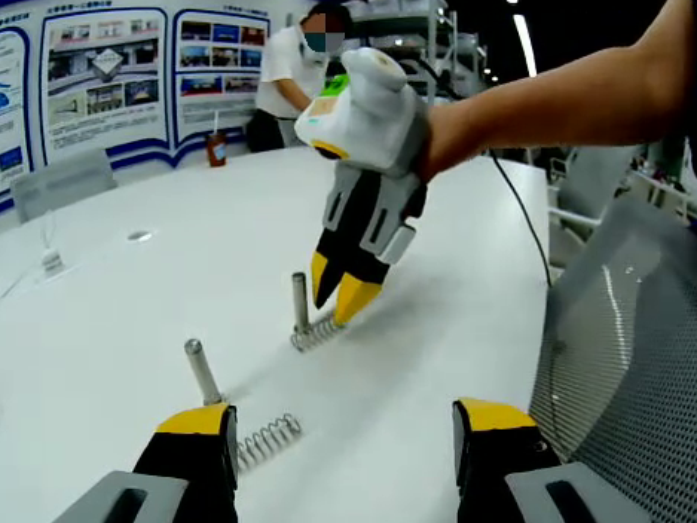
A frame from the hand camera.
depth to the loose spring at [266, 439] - 7.0 in
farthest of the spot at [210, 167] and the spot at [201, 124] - the spot at [201, 124]
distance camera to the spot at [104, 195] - 29.4 in
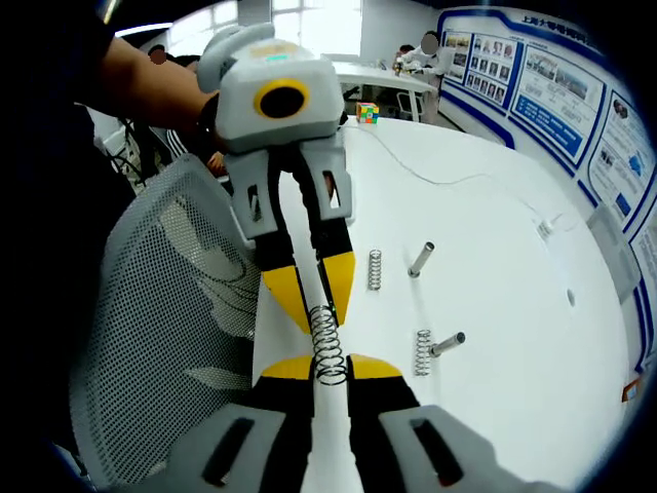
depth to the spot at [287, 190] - 14.3 in
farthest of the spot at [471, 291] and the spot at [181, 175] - the spot at [471, 291]
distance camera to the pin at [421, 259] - 9.4 in
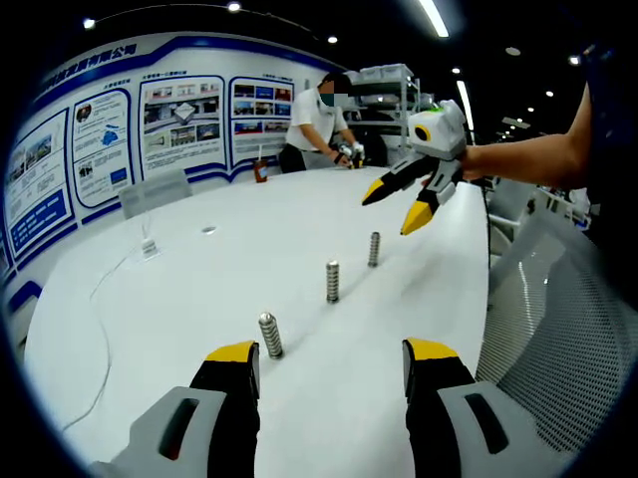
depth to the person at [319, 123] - 52.7 in
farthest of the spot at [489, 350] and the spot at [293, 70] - the spot at [293, 70]
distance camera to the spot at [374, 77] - 76.7 in
